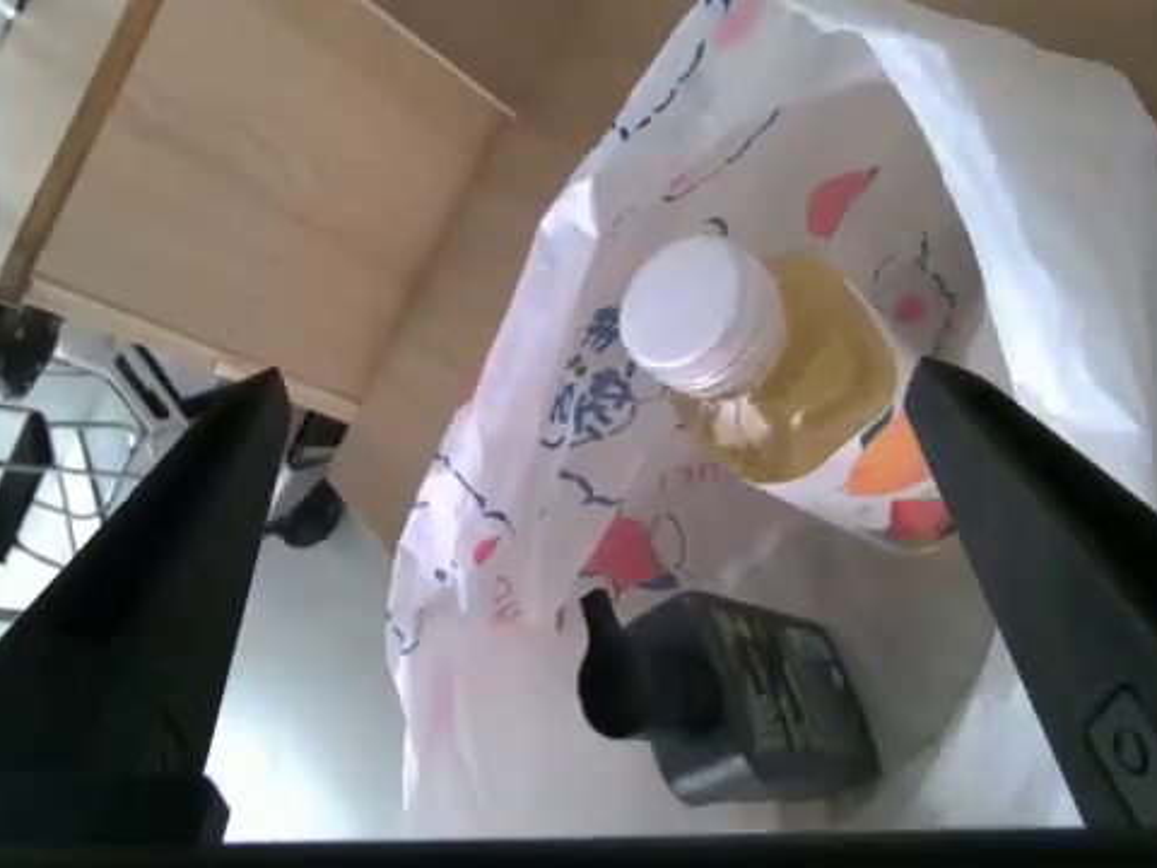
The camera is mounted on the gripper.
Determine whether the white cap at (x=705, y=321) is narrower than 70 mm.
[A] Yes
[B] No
A
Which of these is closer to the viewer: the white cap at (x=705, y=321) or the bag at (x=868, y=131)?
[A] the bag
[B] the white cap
B
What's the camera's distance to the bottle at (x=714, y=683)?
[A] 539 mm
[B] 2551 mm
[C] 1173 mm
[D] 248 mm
D
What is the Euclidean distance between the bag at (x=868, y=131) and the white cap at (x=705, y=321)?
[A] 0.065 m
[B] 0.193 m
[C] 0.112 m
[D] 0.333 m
C
